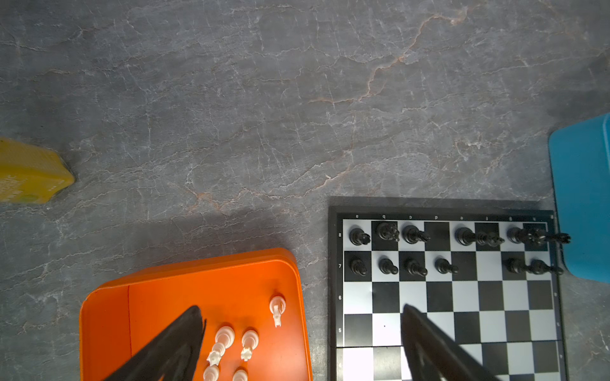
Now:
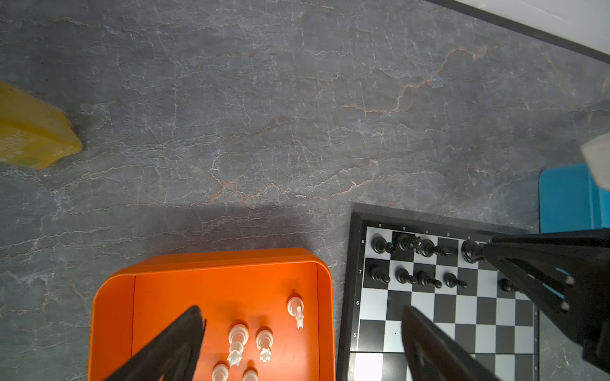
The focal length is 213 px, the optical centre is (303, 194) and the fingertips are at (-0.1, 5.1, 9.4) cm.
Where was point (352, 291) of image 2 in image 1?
[334, 286]
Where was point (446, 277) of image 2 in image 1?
[438, 264]
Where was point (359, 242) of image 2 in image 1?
[336, 236]
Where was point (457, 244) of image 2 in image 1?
[448, 226]
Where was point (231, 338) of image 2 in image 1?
[216, 339]
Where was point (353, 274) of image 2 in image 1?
[333, 268]
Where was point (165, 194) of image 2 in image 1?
[147, 211]
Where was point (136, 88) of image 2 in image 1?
[114, 120]
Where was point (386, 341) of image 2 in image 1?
[375, 335]
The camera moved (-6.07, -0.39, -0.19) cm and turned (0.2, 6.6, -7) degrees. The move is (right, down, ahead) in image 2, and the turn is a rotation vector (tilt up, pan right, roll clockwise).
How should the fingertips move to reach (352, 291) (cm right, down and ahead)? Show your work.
In image 1: (334, 286)
Lens distortion: small
Without the rotation = (334, 286) rotated by (-0.2, -6.6, 7) degrees = (298, 288)
Disparity in x = 298 − 352 = -54 px
Pixels from centre = 298 − 303 = -5 px
Depth = (focal length × move right − pixels from centre × move ahead) / disparity = (213 × (-6.07) − (-5) × (-0.19)) / (-54) = (-1292.91 − 0.95) / (-54) = -1293.86 / (-54) = 24.0 cm
Right of the camera ≈ 5.6 cm
Down from the camera ≈ 10.3 cm
Offset = (right, down, depth) − fingertips = (5.6, 10.3, 24.0) − (-0.1, 5.1, 9.4) = (5.7, 5.2, 14.6) cm
Between the fingers? no
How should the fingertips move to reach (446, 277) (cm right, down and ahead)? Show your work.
In image 1: (438, 264)
Lens distortion: small
Without the rotation = (438, 264) rotated by (-0.2, -6.6, 7) degrees = (397, 274)
Disparity in x = 397 − 446 = -49 px
Pixels from centre = 397 − 303 = 94 px
Depth = (focal length × move right − pixels from centre × move ahead) / disparity = (213 × (-6.07) − 94 × (-0.19)) / (-49) = (-1292.91 − (-17.86)) / (-49) = -1275.05 / (-49) = 26.0 cm
Right of the camera ≈ 17.6 cm
Down from the camera ≈ 9.5 cm
Offset = (right, down, depth) − fingertips = (17.6, 9.5, 26.0) − (-0.1, 5.1, 9.4) = (17.7, 4.4, 16.6) cm
Between the fingers? no
